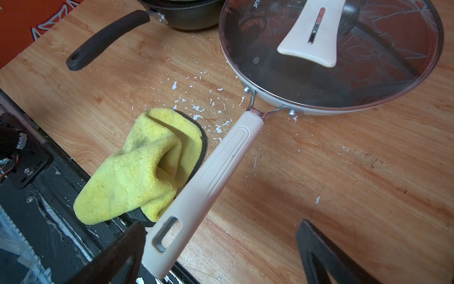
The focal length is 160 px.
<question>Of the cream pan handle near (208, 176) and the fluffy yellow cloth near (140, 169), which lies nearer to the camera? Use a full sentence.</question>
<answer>Weighing the cream pan handle near (208, 176) against the fluffy yellow cloth near (140, 169) for camera distance, the nearer is the cream pan handle.</answer>
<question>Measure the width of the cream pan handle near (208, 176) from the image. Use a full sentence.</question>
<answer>Measured across, the cream pan handle near (208, 176) comes to 3.1 cm.</answer>
